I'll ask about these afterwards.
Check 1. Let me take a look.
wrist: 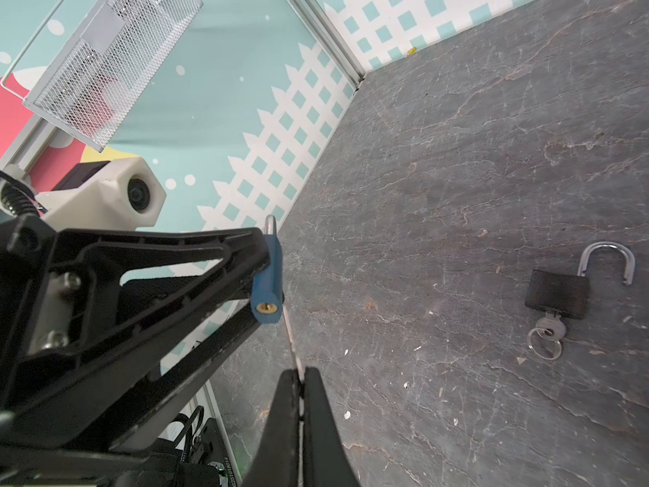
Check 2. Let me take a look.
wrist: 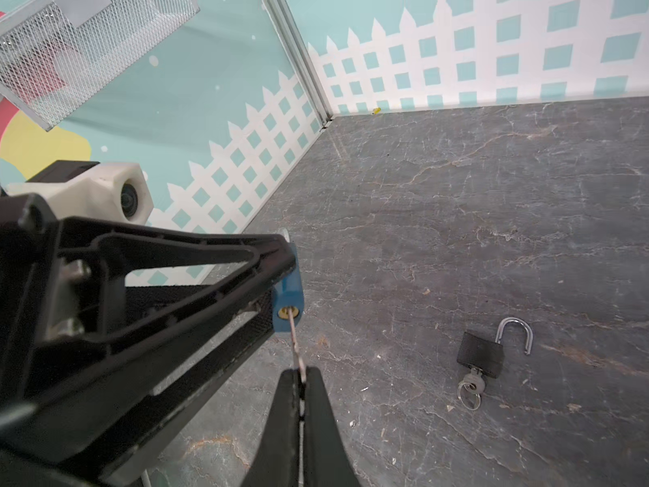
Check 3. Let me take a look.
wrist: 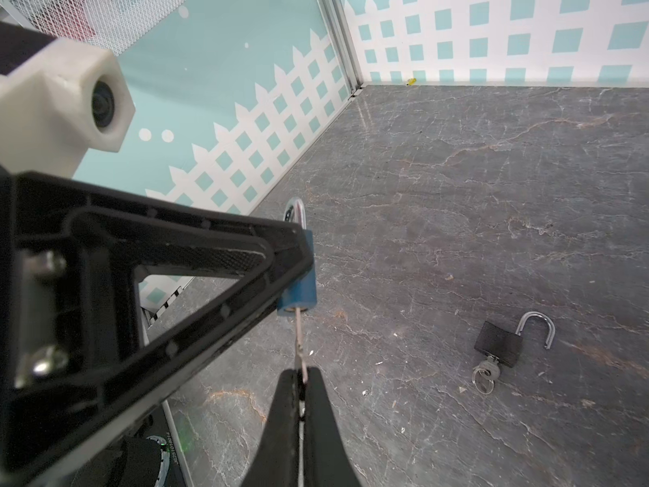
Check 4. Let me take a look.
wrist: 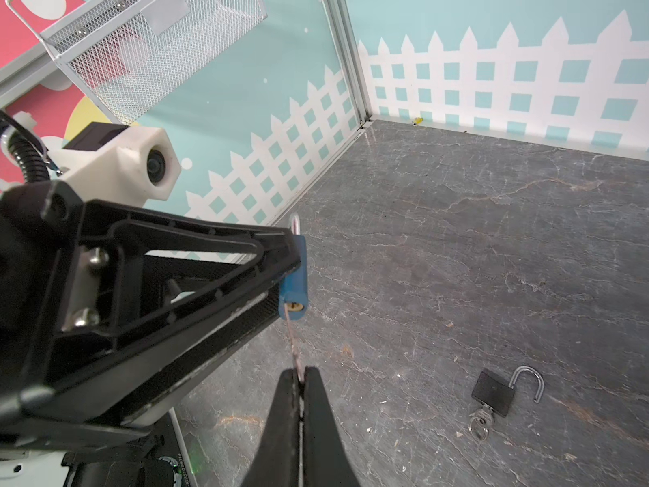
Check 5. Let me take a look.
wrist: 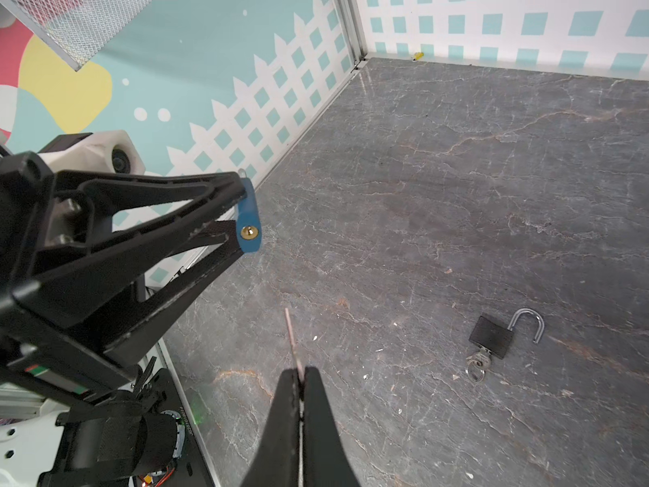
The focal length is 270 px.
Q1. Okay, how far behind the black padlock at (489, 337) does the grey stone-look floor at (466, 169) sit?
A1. 10.8 cm

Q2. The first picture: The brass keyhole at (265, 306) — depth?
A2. 10.4 cm

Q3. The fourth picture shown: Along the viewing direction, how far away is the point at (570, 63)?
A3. 41.8 cm

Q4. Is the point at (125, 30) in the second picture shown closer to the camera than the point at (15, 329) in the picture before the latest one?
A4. no

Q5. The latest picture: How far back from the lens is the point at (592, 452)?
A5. 25.2 cm

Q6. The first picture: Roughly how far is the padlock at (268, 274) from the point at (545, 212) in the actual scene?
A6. 27.2 cm

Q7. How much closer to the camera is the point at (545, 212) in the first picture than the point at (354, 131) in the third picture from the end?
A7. 31.7 cm

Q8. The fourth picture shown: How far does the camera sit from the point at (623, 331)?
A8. 31.4 cm

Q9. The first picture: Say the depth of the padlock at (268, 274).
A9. 9.9 cm

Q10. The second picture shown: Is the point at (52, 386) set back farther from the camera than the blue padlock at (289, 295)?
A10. no

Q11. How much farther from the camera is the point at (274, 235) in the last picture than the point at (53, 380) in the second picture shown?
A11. 43.2 cm

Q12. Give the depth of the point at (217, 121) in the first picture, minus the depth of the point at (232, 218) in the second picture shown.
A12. -9.4 cm

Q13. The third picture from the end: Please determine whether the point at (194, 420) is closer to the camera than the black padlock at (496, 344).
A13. no

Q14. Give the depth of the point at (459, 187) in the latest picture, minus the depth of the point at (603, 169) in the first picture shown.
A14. 15.5 cm

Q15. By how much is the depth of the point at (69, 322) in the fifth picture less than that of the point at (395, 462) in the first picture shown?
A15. 16.4 cm

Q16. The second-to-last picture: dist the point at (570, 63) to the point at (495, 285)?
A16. 32.6 cm

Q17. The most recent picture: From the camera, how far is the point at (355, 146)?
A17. 51.6 cm

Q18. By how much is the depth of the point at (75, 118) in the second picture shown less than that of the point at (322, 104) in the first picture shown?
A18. 28.8 cm

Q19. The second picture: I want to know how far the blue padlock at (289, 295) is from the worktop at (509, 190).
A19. 37.3 cm

